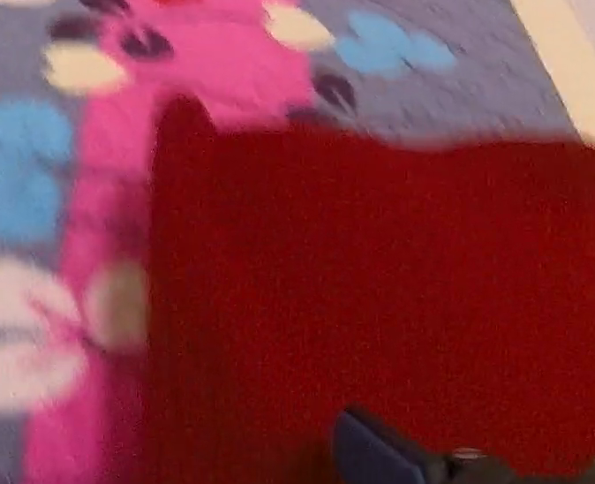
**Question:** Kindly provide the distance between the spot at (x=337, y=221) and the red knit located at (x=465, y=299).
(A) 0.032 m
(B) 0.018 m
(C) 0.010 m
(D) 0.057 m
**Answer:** D

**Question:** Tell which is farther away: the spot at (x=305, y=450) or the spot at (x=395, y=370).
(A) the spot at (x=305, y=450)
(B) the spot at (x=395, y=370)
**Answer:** B

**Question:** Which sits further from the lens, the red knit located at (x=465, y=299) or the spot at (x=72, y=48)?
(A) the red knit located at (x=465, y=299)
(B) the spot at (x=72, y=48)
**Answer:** B

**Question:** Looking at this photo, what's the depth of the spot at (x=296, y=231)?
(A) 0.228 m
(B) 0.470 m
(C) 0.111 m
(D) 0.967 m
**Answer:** A

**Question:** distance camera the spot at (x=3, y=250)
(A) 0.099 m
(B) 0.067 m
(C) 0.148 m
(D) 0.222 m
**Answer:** D

